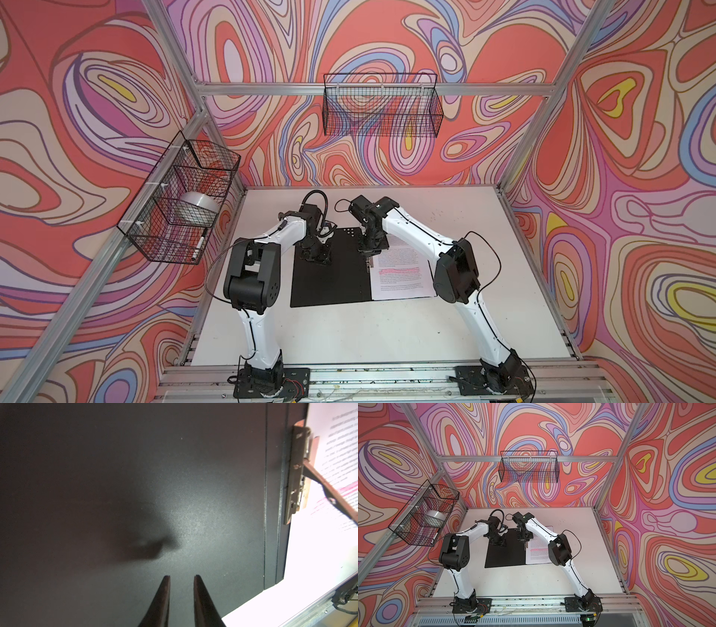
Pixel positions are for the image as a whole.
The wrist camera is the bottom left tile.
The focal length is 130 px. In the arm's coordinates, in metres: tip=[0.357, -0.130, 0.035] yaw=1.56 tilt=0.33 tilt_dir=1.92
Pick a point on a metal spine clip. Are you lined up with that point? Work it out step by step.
Metal spine clip: at (297, 477)
Spot straight below the gripper: (170, 564)
Error right in the image ≈ 0.135 m
Error up in the image ≈ 0.068 m
Image right, in the arm's axes = (cos(yaw), sin(yaw)) = (cos(1.56), sin(1.56)) = (0.011, 1.000)
Image up, in the arm's axes = (-sin(yaw), cos(yaw)) = (-1.000, 0.011)
Move = error right · image right + error up · image up = 0.135 · (0.011, 1.000) + 0.068 · (-1.000, 0.011) = (-0.067, 0.136) m
Goal = tip + move = (0.357, -0.130) + (-0.067, 0.136) = (0.290, 0.006) m
Distance to move = √((-0.067)² + 0.136²) = 0.152 m
Lined up (within 0.02 m)? 0.152 ≥ 0.02, so no
